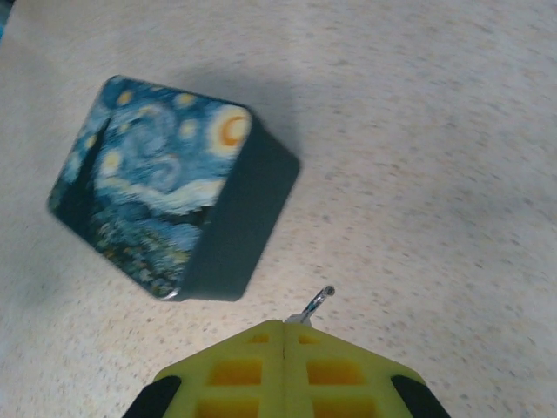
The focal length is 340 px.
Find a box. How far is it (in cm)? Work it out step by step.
Location: (175, 183)
Endpoints: (131, 277), (213, 97)
Size in pixels = √((213 − 131)² + (277 − 97)²) = 198 px
True size ≈ 12.6 cm
Distance from the camera = focal length × true size ÷ size in pixels = 340 × 12.6 ÷ 198 = 21.6 cm
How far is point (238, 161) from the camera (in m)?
0.200
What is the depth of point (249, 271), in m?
0.253
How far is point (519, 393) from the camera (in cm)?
17.1
